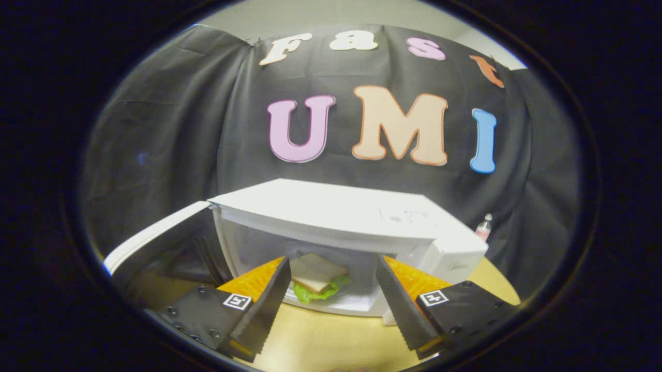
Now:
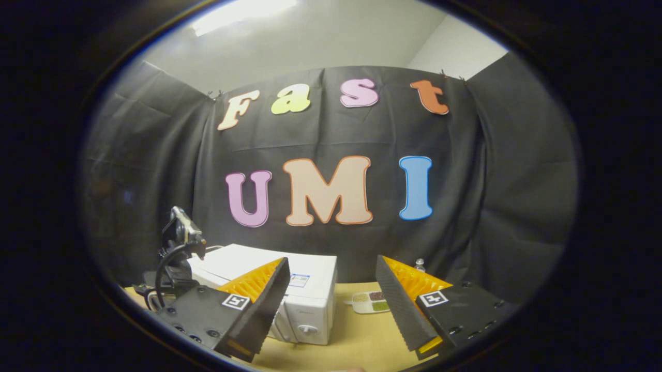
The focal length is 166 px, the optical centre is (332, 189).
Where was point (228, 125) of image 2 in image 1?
[274, 59]
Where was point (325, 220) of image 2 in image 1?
[399, 155]
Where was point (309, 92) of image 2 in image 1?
[374, 37]
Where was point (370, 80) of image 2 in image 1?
[433, 42]
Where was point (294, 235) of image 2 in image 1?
[354, 172]
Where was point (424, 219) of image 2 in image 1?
[488, 175]
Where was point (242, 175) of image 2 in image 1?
[292, 102]
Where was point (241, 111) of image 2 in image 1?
[290, 49]
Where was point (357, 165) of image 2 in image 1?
[435, 103]
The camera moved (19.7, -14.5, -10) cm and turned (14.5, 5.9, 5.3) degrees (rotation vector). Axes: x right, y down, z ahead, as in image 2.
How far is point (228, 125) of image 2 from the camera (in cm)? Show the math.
In image 1: (274, 59)
Lens distortion: too large to triangulate
Depth by eye ≈ 78.8 cm
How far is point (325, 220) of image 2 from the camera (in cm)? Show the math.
In image 1: (399, 155)
Lens distortion: too large to triangulate
Depth by eye ≈ 67.1 cm
